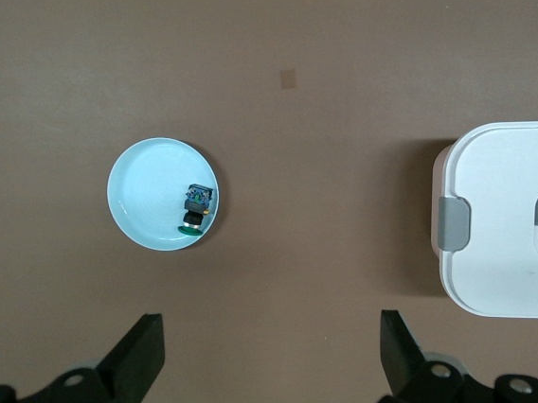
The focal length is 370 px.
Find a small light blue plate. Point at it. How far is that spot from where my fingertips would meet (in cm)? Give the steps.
Where the fingertips would meet: at (274, 318), depth ≈ 16.4 cm
Small light blue plate: at (154, 171), depth ≈ 60.3 cm
Forward = object depth - fingertip depth = 60.3 - 16.4 = 43.9 cm
Right of the fingertips ≈ -22.5 cm
Down from the fingertips ≈ -7.6 cm
Total distance = √(forward² + right² + down²) = √(43.9² + (-22.5)² + (-7.6)²) = 49.9 cm
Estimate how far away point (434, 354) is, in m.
0.56
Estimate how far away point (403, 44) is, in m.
0.56
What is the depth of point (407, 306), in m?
0.61
